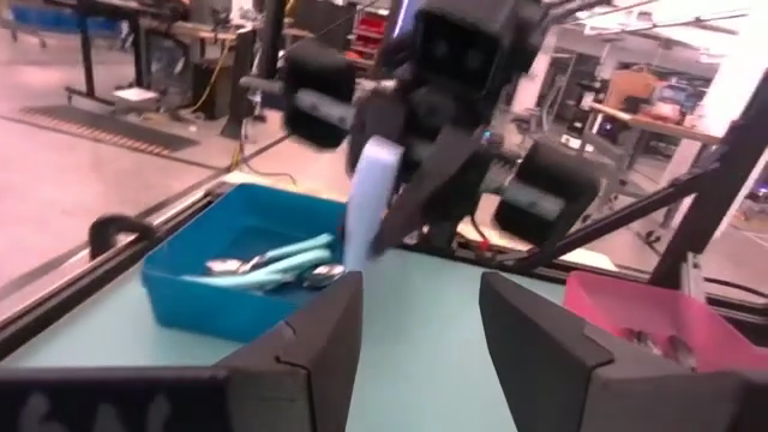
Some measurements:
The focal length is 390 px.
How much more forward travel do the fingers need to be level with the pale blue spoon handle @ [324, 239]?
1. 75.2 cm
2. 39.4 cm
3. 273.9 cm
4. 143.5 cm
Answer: 2. 39.4 cm
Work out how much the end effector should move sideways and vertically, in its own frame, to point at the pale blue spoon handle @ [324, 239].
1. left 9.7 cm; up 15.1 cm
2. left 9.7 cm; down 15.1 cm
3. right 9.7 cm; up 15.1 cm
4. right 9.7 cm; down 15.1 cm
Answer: 2. left 9.7 cm; down 15.1 cm
